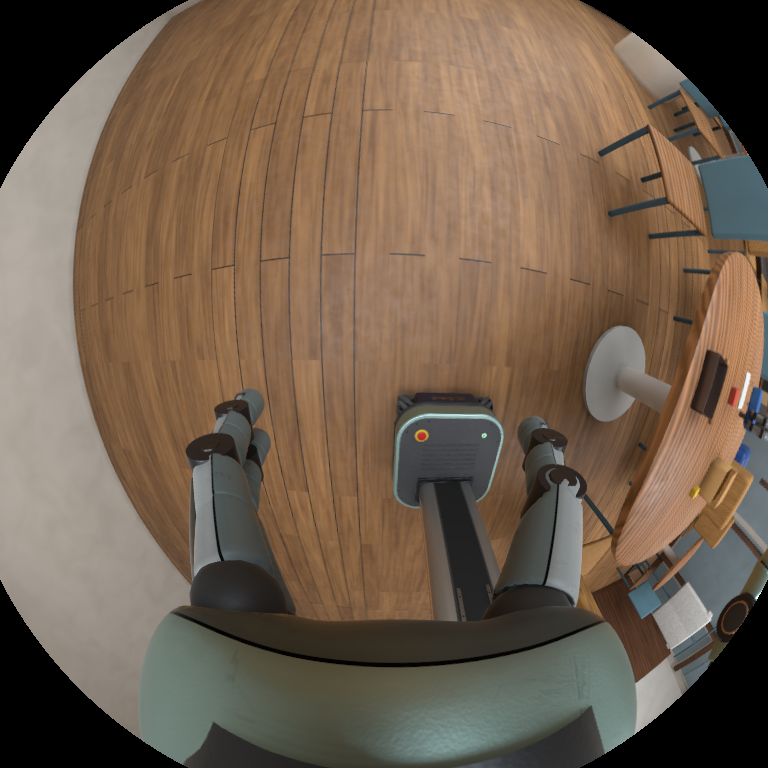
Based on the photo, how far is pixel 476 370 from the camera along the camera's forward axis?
1082 mm

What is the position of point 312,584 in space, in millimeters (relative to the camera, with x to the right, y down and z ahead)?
(-616, 1727, 1714)

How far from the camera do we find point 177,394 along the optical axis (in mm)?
1171

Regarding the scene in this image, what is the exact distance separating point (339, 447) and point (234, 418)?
118.4 centimetres

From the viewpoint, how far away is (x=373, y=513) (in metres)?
1.366

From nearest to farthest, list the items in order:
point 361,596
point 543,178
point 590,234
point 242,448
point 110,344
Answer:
point 242,448, point 543,178, point 590,234, point 110,344, point 361,596

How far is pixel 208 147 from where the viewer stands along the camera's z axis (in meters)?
0.724

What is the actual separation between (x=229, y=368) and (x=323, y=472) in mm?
713

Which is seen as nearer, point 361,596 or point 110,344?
point 110,344

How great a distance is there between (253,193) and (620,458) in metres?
2.674

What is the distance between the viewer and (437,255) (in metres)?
0.935

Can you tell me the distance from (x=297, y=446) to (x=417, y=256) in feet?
3.410

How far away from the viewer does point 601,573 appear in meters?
1.852

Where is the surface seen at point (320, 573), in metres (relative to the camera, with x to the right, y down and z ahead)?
(-0.503, 1.500, 1.634)

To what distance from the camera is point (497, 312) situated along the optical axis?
0.998 meters

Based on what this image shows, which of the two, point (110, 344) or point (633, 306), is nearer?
point (633, 306)

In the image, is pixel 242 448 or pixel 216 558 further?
pixel 242 448

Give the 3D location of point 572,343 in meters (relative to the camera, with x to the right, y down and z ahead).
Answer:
(0.914, -0.196, 1.020)

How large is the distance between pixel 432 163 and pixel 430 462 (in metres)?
1.228

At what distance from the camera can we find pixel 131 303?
3.267ft

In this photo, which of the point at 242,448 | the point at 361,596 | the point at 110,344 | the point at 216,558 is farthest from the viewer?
the point at 361,596

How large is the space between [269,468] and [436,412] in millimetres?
980

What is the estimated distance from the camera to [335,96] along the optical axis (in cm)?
66.4
